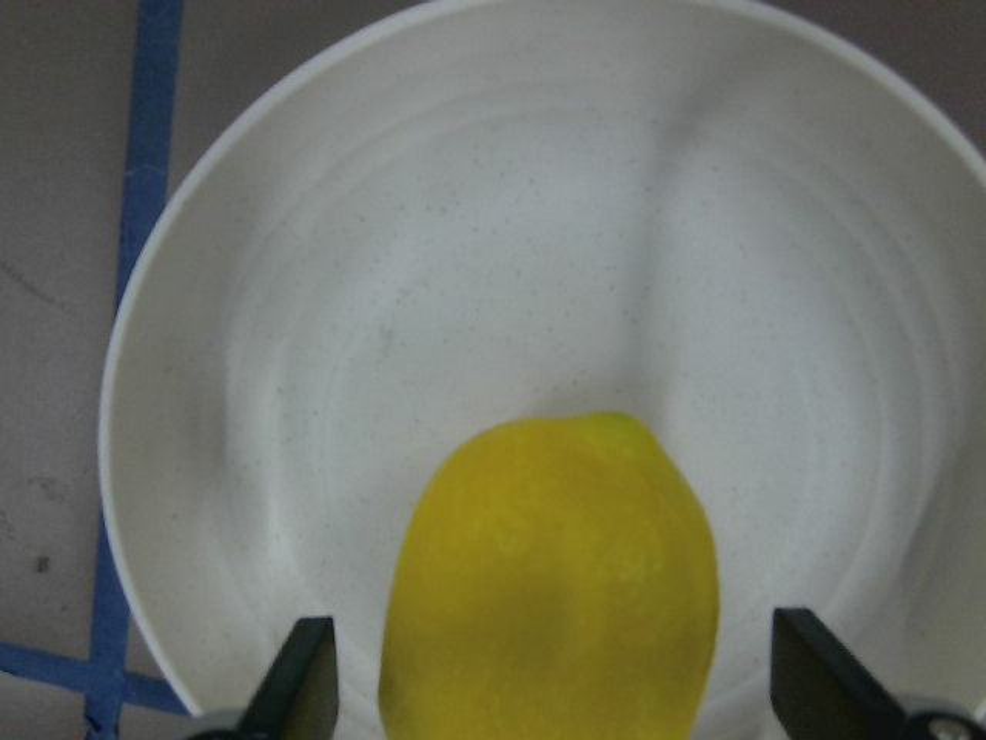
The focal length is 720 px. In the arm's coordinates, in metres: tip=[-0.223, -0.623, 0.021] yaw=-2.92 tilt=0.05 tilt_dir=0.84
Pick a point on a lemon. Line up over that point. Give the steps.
Lemon: at (552, 612)
Where the gripper would land: (548, 628)
Error right in the picture ≈ 0.000 m
Error up in the picture ≈ 0.020 m
Picture right, in the arm's axes = (cos(yaw), sin(yaw)) = (cos(-2.92), sin(-2.92)) = (-0.976, -0.220)
Picture up, in the arm's axes = (-sin(yaw), cos(yaw)) = (0.220, -0.976)
Move = error right · picture right + error up · picture up = 0.000 · (-0.976, -0.220) + 0.020 · (0.220, -0.976) = (0.004, -0.020) m
New position = tip + move = (-0.223, -0.623) + (0.004, -0.020) = (-0.219, -0.643) m
Length of the move = √(0.004² + (-0.020)²) = 0.02040 m
Lined up already (within 0.02 m)? 0.02040 ≥ 0.02, so no
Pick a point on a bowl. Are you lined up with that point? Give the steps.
Bowl: at (686, 216)
Where the gripper would land: (548, 628)
Error right in the picture ≈ 0.031 m
Error up in the picture ≈ 0.089 m
Picture right, in the arm's axes = (cos(yaw), sin(yaw)) = (cos(-2.92), sin(-2.92)) = (-0.976, -0.220)
Picture up, in the arm's axes = (-sin(yaw), cos(yaw)) = (0.220, -0.976)
Move = error right · picture right + error up · picture up = 0.031 · (-0.976, -0.220) + 0.089 · (0.220, -0.976) = (-0.011, -0.094) m
New position = tip + move = (-0.223, -0.623) + (-0.011, -0.094) = (-0.234, -0.717) m
Length of the move = √((-0.011)² + (-0.094)²) = 0.095 m
Lined up (within 0.02 m)? 0.095 ≥ 0.02, so no
